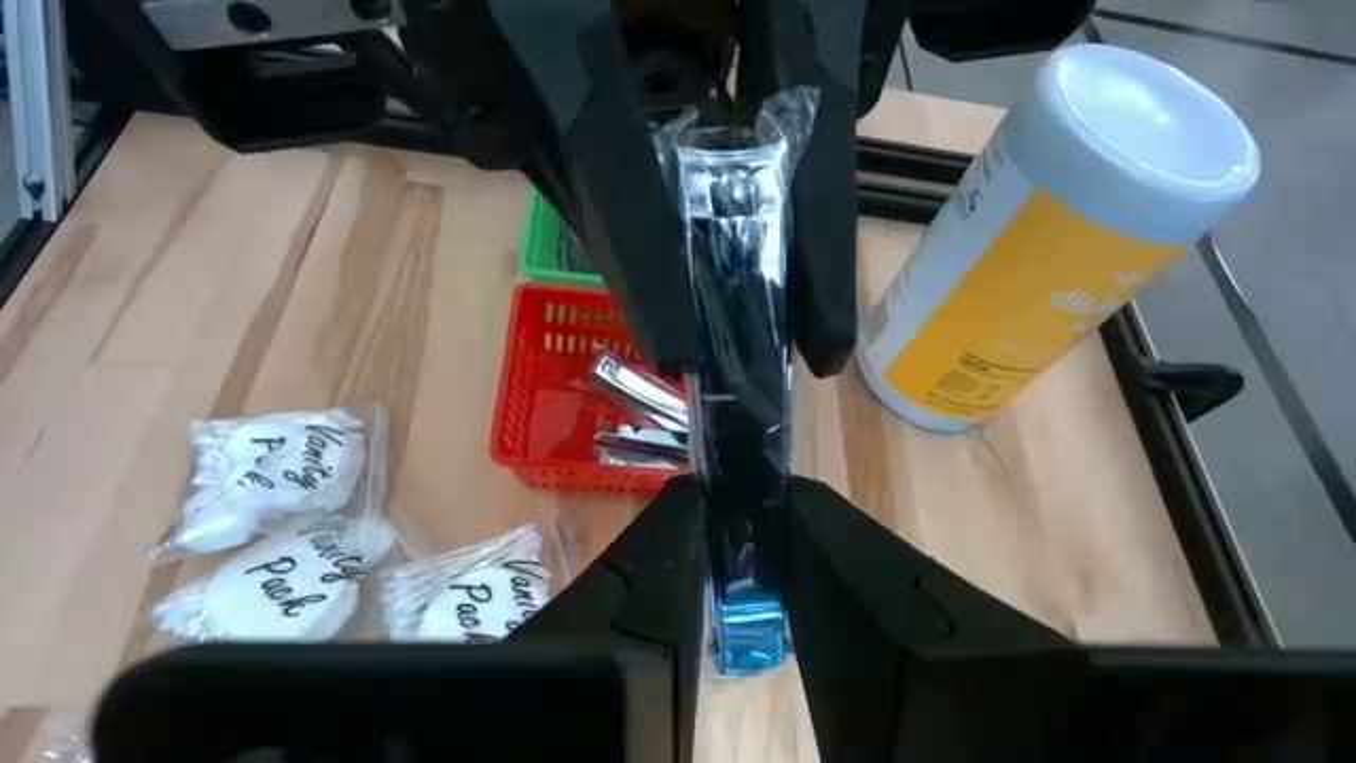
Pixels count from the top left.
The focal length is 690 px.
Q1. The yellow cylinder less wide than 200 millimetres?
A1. yes

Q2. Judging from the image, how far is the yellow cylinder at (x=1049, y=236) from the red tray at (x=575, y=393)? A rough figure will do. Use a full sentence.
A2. The yellow cylinder and the red tray are 268 millimetres apart.

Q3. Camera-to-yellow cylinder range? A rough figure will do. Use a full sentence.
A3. From the lens, the yellow cylinder is about 320 millimetres away.

